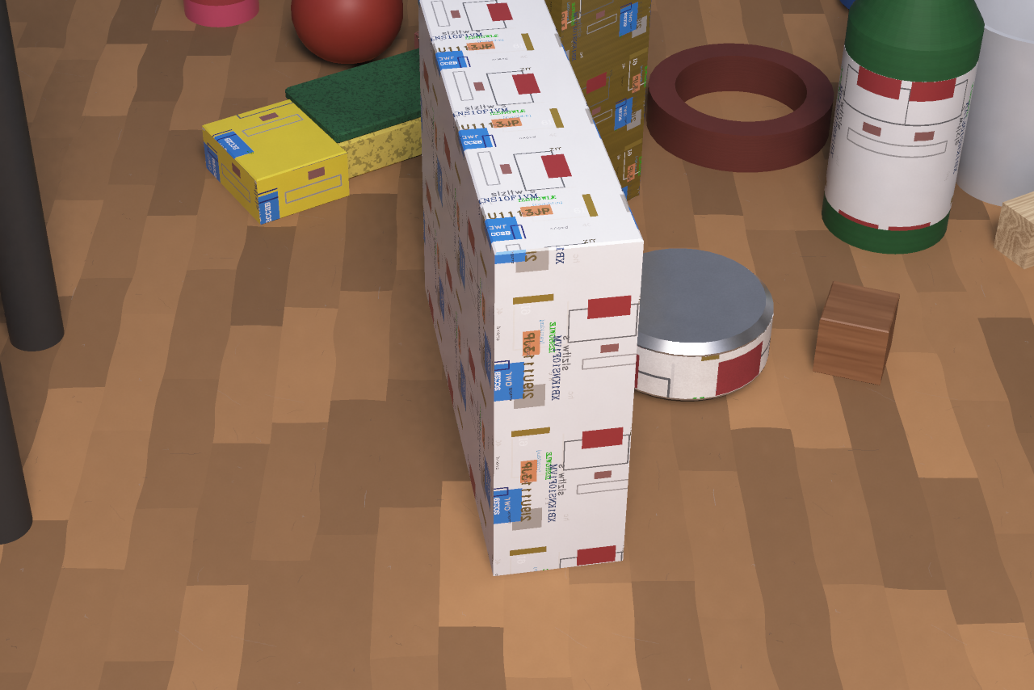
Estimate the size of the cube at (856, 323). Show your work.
True span ≈ 4.5 cm
Opposite edges: (846, 377), (864, 287)
Apparent span = √((864 − 846)² + (377 − 287)²) = 92 px
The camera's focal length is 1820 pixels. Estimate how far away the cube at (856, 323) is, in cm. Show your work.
Distance from the camera = focal length × true span / apparent span = 1820 × 4.5 / 92 = 89.0 cm
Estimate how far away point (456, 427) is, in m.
0.846
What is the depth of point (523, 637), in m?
0.742
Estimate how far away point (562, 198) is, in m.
0.697
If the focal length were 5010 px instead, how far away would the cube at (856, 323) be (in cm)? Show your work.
Distance from the camera = focal length × true span / apparent span = 5010 × 4.5 / 92 = 245.1 cm
